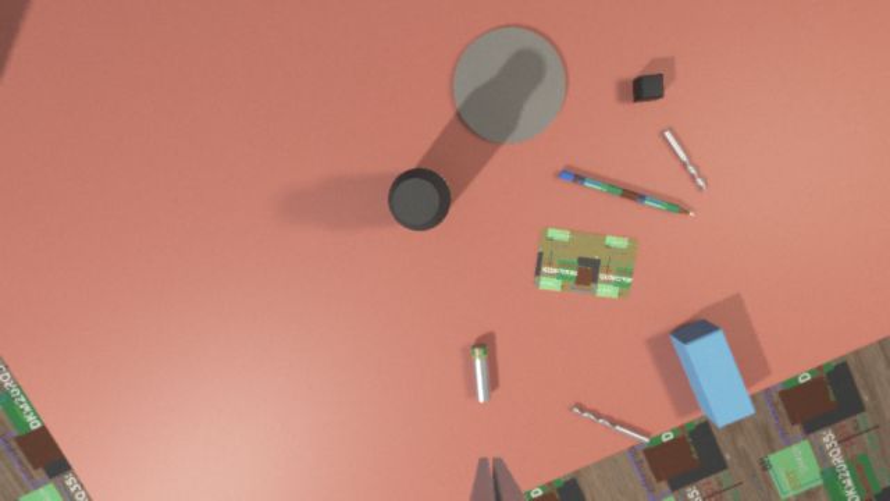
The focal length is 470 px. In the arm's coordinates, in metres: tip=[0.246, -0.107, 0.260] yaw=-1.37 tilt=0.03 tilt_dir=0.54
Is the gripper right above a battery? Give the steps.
Battery: pixel (481, 372)
Spot straight below the gripper: (463, 264)
Gap right in the picture ≈ 0.015 m
Gap up in the picture ≈ -0.095 m
Picture right, in the arm's axes = (cos(yaw), sin(yaw)) = (cos(-1.37), sin(-1.37)) = (0.199, -0.980)
Picture up, in the arm's axes = (-sin(yaw), cos(yaw)) = (0.980, 0.199)
Move = gap right × picture right + gap up × picture up = 0.015 × (0.199, -0.980) + (-0.095) × (0.980, 0.199) = (-0.090, -0.034) m
New position = tip + move = (0.246, -0.107) + (-0.090, -0.034) = (0.156, -0.141) m
Distance to move = √((-0.090)² + (-0.034)²) = 0.096 m
Lined up (within 0.02 m)? 0.096 ≥ 0.02, so no
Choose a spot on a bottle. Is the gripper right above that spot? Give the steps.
Bottle: pixel (419, 199)
Spot straight below the gripper: (463, 264)
Gap right in the picture ≈ -0.031 m
Gap up in the picture ≈ 0.060 m
Picture right, in the arm's axes = (cos(yaw), sin(yaw)) = (cos(-1.37), sin(-1.37)) = (0.199, -0.980)
Picture up, in the arm's axes = (-sin(yaw), cos(yaw)) = (0.980, 0.199)
Move = gap right × picture right + gap up × picture up = -0.031 × (0.199, -0.980) + 0.060 × (0.980, 0.199) = (0.053, 0.042) m
New position = tip + move = (0.246, -0.107) + (0.053, 0.042) = (0.299, -0.065) m
Distance to move = √(0.053² + 0.042²) = 0.068 m
Lined up (within 0.02 m)? 0.068 ≥ 0.02, so no
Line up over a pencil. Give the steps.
Pencil: pixel (622, 192)
Spot straight below the gripper: (463, 264)
Gap right in the picture ≈ 0.135 m
Gap up in the picture ≈ 0.061 m
Picture right, in the arm's axes = (cos(yaw), sin(yaw)) = (cos(-1.37), sin(-1.37)) = (0.199, -0.980)
Picture up, in the arm's axes = (-sin(yaw), cos(yaw)) = (0.980, 0.199)
Move = gap right × picture right + gap up × picture up = 0.135 × (0.199, -0.980) + 0.061 × (0.980, 0.199) = (0.087, -0.120) m
New position = tip + move = (0.246, -0.107) + (0.087, -0.120) = (0.333, -0.227) m
Distance to move = √(0.087² + (-0.120)²) = 0.148 m
Lined up to begin with (within 0.02 m)? 0.148 ≥ 0.02, so no
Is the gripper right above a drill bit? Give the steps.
Drill bit: pixel (612, 425)
Spot straight below the gripper: (463, 264)
Gap right in the picture ≈ 0.137 m
Gap up in the picture ≈ -0.150 m
Picture right, in the arm's axes = (cos(yaw), sin(yaw)) = (cos(-1.37), sin(-1.37)) = (0.199, -0.980)
Picture up, in the arm's axes = (-sin(yaw), cos(yaw)) = (0.980, 0.199)
Move = gap right × picture right + gap up × picture up = 0.137 × (0.199, -0.980) + (-0.150) × (0.980, 0.199) = (-0.120, -0.164) m
New position = tip + move = (0.246, -0.107) + (-0.120, -0.164) = (0.126, -0.271) m
Distance to move = √((-0.120)² + (-0.164)²) = 0.203 m
Lined up (within 0.02 m)? 0.203 ≥ 0.02, so no
